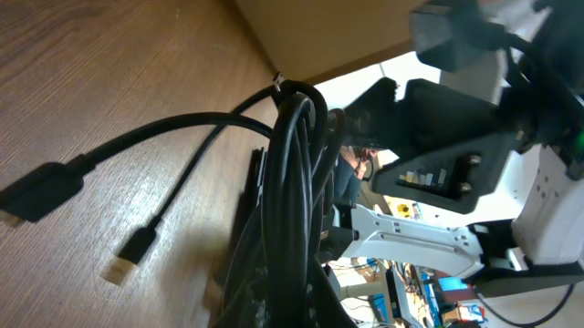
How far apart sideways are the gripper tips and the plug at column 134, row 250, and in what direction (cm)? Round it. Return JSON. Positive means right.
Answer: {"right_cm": -16}
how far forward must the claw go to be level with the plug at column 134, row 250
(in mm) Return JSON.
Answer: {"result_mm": 161}
